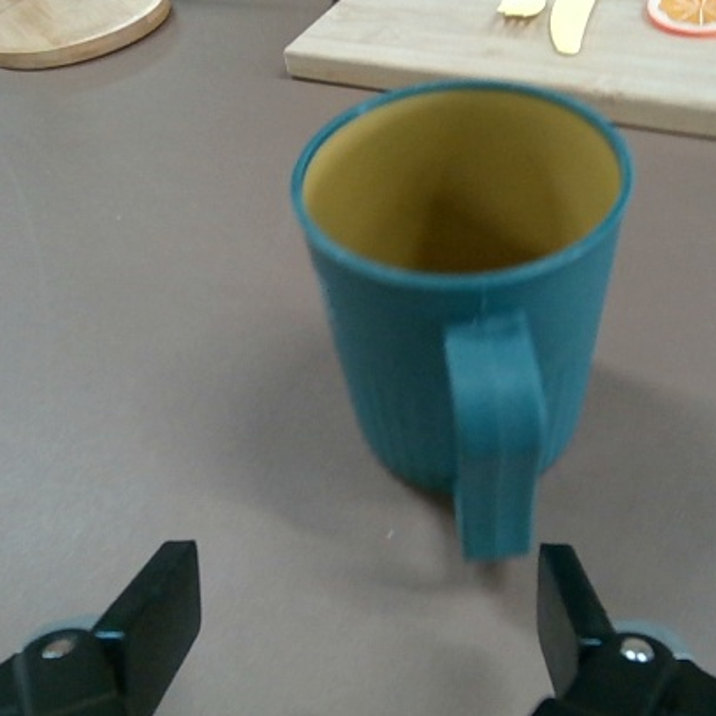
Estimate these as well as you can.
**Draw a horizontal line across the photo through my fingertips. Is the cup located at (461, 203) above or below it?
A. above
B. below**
A

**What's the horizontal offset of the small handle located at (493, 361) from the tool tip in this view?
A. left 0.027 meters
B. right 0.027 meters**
B

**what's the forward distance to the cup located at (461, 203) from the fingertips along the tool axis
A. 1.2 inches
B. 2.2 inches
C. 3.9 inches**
B

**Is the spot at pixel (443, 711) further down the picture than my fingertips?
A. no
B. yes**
B

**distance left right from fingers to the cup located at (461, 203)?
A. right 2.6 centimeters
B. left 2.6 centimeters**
A

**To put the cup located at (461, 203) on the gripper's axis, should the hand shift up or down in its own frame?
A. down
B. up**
B

